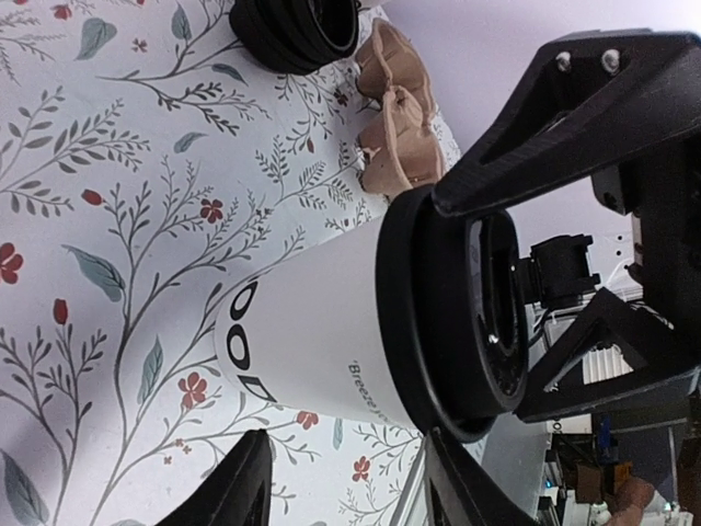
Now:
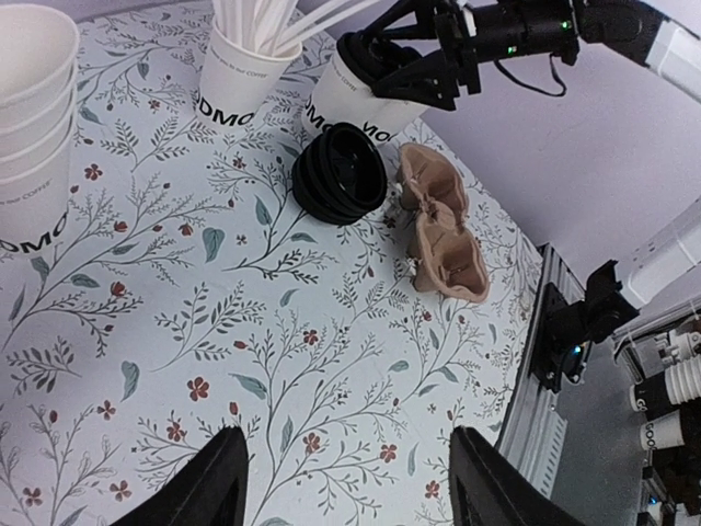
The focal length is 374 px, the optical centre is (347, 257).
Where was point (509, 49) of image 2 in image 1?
moved
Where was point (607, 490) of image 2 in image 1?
[520, 471]
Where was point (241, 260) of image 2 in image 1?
[130, 71]
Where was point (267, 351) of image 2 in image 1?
[137, 217]
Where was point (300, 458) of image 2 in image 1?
[172, 417]
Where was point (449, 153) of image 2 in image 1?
hidden
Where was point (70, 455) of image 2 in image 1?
out of view
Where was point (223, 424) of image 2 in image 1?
[39, 341]
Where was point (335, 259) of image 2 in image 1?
[267, 113]
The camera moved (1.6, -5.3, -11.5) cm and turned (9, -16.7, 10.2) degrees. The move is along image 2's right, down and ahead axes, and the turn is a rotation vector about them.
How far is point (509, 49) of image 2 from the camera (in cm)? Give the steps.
Same point in image 1: it moved, so can't triangulate
Depth by eye ≈ 28.5 cm
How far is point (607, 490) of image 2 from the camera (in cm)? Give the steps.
Same point in image 1: (520, 471)
Lens distortion: too large to triangulate
Depth by eye ≈ 43.7 cm
